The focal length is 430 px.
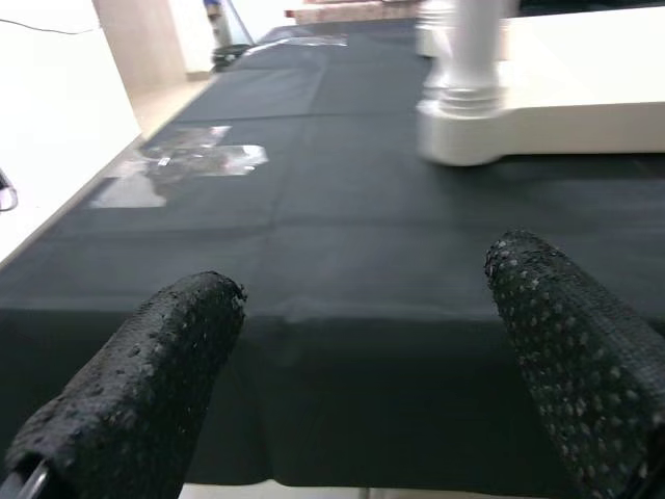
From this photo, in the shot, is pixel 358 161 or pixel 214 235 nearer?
pixel 214 235

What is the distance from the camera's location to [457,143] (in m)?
0.286

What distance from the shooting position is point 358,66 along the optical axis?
0.544 meters

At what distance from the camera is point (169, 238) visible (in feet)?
0.806

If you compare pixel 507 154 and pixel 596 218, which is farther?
pixel 507 154

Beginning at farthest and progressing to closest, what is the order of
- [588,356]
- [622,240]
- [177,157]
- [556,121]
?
[177,157] → [556,121] → [622,240] → [588,356]

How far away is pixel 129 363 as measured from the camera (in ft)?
0.202

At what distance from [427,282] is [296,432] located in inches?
3.61

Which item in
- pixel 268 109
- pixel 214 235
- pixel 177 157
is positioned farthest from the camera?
pixel 268 109

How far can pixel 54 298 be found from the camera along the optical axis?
8.22 inches

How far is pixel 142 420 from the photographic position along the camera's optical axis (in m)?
0.058

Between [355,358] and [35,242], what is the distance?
0.704ft

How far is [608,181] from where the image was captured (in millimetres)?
256

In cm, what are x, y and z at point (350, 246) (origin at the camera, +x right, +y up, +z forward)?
(0.8, 0.0, 22.2)

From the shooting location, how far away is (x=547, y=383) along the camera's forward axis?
75mm

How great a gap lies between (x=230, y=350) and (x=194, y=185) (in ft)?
0.758

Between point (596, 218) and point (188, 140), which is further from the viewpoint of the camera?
point (188, 140)

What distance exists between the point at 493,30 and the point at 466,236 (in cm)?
13.3

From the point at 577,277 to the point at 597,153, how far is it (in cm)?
26.0

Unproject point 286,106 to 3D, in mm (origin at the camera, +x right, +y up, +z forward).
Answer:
(-50, 143, 436)

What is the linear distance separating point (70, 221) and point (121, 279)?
0.090 m

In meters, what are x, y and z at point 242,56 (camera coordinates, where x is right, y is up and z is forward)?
(-0.146, 0.298, 0.666)

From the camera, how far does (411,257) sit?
21.0 cm
